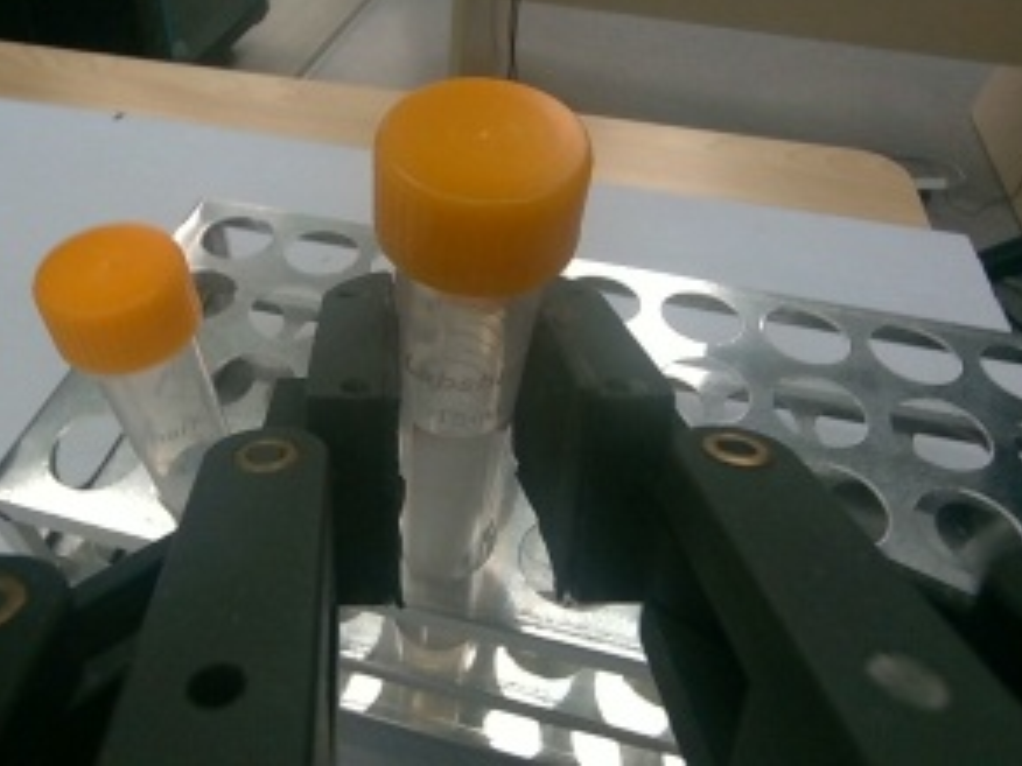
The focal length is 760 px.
Prompt: In a per-half count of items, which half's total, left or right, does the orange-capped tube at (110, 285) add to?
A: left
B: right
Response: A

Prompt: To set a block down between the orange cap at (481, 155) and the orange-capped tube in the image, which side of the orange-capped tube should it go on, right or left?
A: right
B: left
Response: A

Prompt: If the orange cap at (481, 155) and the orange-capped tube were lined up directly in front of the lens without changing how far each is from it, which would be at least partly hidden, the orange cap at (481, 155) or the orange-capped tube?
A: the orange-capped tube
B: the orange cap
Response: A

Prompt: A rope from the camera is just long enough to reach the orange cap at (481, 155). Would it reach the orange-capped tube too?
A: yes
B: no
Response: B

